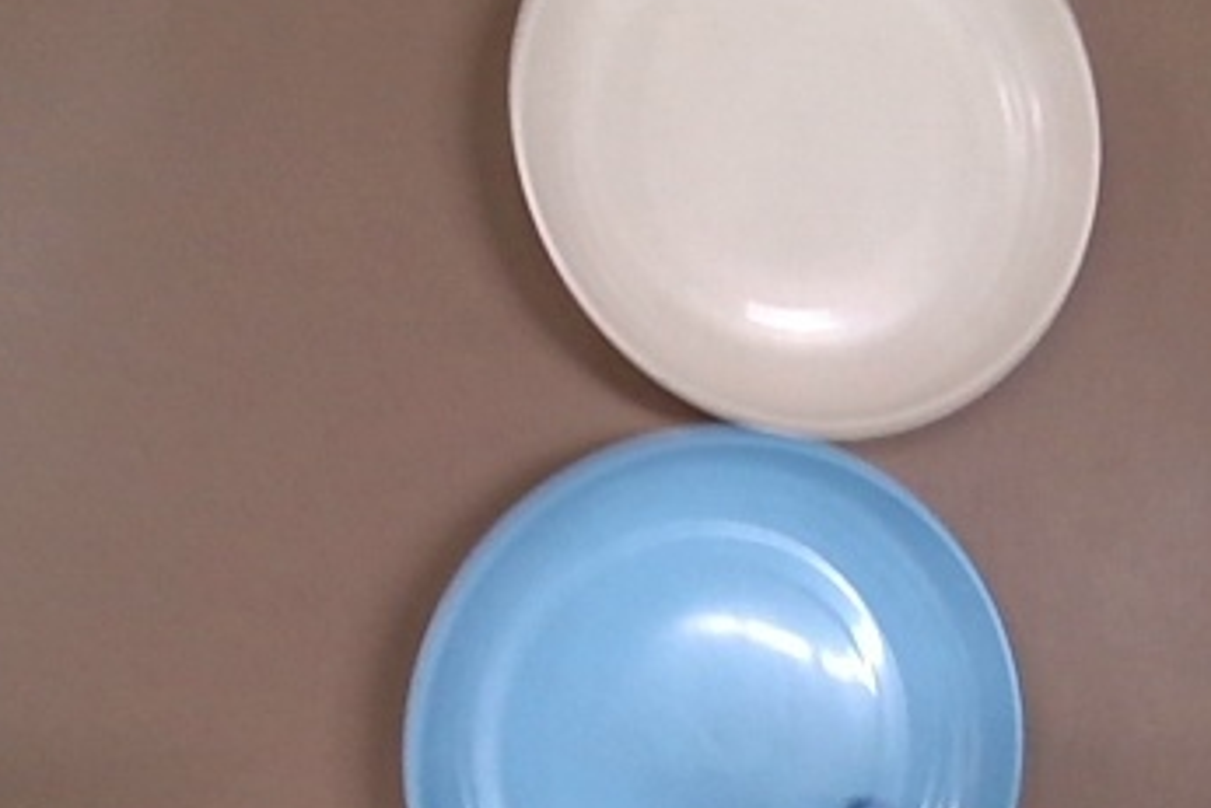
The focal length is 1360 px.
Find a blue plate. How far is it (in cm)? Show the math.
Position in the image: (712, 718)
Edges: (407, 748), (1020, 748)
Apparent span = 1020 − 407 = 613 px
True span ≈ 19.6 cm
Distance from the camera = focal length × true span / apparent span = 1360 × 19.6 / 613 = 43.5 cm
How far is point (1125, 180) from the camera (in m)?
0.482
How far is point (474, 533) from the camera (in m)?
0.426
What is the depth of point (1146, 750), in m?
0.480
